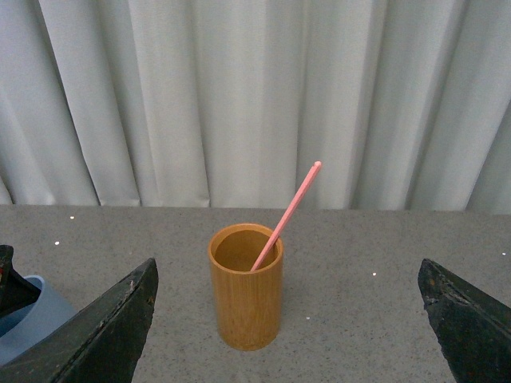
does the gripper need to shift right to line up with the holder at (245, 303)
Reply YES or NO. NO
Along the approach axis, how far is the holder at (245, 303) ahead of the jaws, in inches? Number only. 6.2
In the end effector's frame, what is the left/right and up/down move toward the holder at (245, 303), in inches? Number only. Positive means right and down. [-0.8, 7.7]
